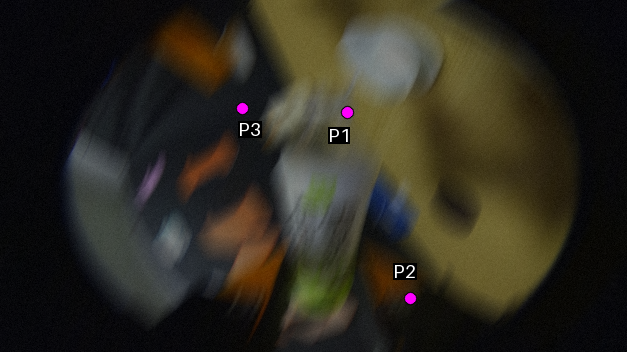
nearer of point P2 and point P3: Point P2
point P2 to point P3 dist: 57.2 centimetres
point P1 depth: 8.9 centimetres
